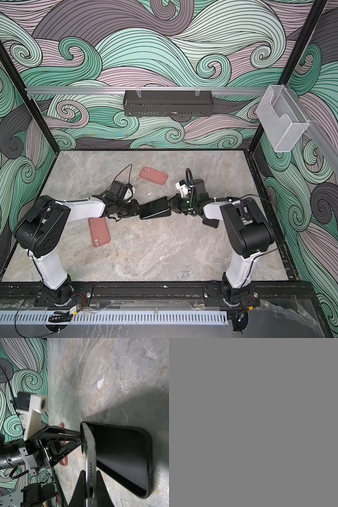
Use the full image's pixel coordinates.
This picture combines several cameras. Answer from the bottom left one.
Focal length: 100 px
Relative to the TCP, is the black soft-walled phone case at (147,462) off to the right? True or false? True
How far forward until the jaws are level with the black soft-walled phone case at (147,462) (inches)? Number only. 0.3
